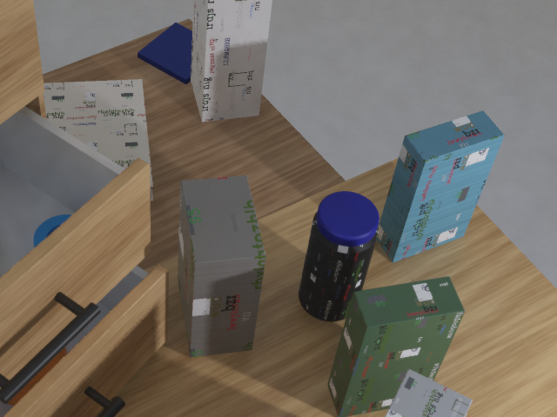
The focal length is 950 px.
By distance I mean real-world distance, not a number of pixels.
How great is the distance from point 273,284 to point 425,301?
0.767 ft

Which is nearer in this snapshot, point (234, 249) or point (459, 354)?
point (234, 249)

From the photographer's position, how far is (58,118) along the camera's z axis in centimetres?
109.5

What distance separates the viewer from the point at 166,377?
92.4 centimetres

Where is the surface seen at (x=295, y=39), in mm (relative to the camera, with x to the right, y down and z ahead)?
(44, -436, 2458)

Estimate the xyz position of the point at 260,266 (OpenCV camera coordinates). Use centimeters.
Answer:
(-1.6, 5.1, 84.1)

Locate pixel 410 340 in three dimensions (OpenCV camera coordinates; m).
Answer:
(0.114, 0.114, 0.826)

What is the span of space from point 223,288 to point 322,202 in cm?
12.6

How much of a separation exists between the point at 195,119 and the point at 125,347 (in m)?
0.376

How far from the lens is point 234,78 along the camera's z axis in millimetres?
1106

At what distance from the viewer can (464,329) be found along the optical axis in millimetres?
994

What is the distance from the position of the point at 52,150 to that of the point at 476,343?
0.471m

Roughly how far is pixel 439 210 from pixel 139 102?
14.84 inches

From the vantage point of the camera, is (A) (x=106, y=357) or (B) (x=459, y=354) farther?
(B) (x=459, y=354)

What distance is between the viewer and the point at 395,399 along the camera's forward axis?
0.759m

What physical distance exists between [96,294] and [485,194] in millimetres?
1518

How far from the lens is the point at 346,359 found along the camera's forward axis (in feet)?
2.819

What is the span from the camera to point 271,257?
3.375 ft

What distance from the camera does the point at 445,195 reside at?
3.221 feet

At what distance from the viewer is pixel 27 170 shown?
2.866 ft
